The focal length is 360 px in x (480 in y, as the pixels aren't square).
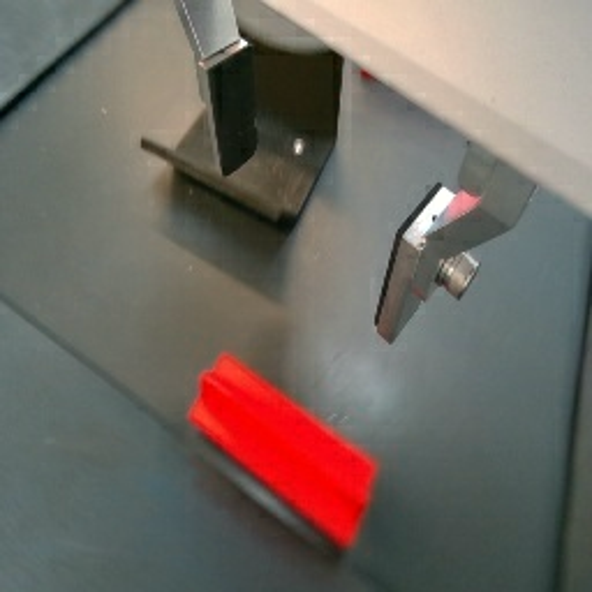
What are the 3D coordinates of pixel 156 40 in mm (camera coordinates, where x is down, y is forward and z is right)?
(-206, 384, -143)

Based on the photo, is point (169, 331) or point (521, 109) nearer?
point (521, 109)

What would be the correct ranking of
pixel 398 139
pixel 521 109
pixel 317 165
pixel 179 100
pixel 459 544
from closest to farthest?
pixel 521 109 < pixel 459 544 < pixel 317 165 < pixel 398 139 < pixel 179 100

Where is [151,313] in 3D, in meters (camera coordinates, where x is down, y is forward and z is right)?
(0.009, 0.254, -0.097)

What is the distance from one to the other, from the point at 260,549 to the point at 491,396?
158mm

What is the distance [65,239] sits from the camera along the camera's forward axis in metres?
0.28

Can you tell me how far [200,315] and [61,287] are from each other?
107mm

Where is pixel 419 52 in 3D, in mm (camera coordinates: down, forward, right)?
(-36, 70, 26)

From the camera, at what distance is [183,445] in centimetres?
20.7

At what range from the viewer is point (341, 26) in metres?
0.08

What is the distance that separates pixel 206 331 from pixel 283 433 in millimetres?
86

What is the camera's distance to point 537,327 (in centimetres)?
24.5

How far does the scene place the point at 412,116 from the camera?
0.33m

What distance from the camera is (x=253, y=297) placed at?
0.848 feet

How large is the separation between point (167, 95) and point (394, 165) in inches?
8.64

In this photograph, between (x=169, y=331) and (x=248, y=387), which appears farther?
(x=169, y=331)

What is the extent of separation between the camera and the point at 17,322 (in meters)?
0.24

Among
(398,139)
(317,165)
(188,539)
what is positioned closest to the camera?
(188,539)

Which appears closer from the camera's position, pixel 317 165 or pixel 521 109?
pixel 521 109

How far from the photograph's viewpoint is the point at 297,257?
0.889 ft

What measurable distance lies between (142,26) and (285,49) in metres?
0.21

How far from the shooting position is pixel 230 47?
13.9cm

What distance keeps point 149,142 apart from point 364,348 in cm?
19.4
